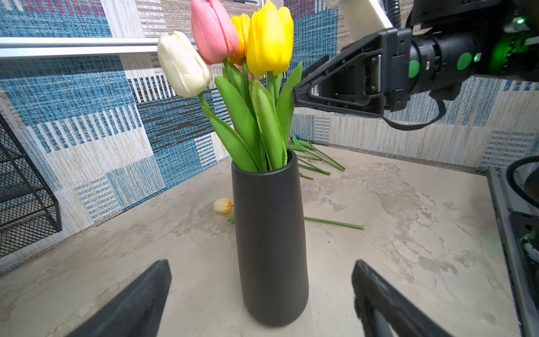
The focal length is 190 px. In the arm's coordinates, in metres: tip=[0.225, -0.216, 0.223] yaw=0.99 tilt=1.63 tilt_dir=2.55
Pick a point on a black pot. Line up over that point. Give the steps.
Black pot: at (268, 205)
Where the gripper would land: below the image
Error right in the image ≈ 0.009 m
Error up in the image ≈ 0.087 m
Image right, in the arm's axes = (cos(yaw), sin(yaw)) = (cos(0.99), sin(0.99)) = (0.549, 0.836)
Image up, in the arm's axes = (-sin(yaw), cos(yaw)) = (-0.836, 0.549)
Move = error right × image right + error up × image up = 0.009 × (0.549, 0.836) + 0.087 × (-0.836, 0.549) = (-0.068, 0.055) m
New position = tip + move = (0.225, -0.216) + (-0.068, 0.055) = (0.157, -0.161) m
Distance to move = √((-0.068)² + 0.055²) = 0.087 m
Lined up already (within 0.02 m)? 0.087 ≥ 0.02, so no
